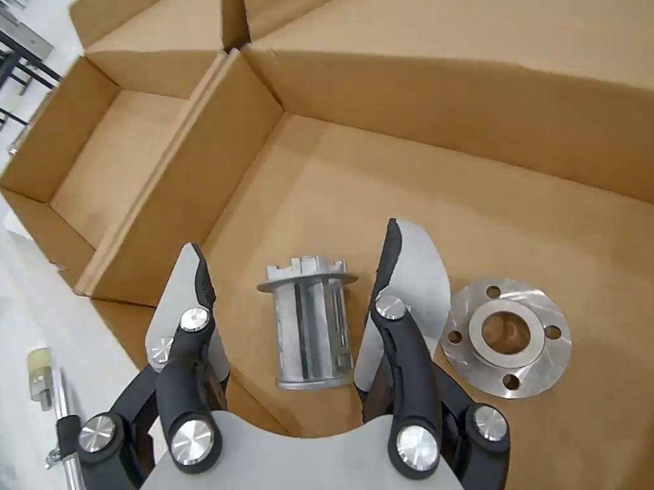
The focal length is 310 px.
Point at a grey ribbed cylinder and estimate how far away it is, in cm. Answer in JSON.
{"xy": [310, 329], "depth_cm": 15.3}
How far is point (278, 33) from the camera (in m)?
0.224
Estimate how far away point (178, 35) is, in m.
0.294
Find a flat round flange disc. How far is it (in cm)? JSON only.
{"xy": [507, 339], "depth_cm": 14.7}
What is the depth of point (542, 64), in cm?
12.6
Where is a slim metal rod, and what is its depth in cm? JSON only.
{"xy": [70, 464], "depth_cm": 25.5}
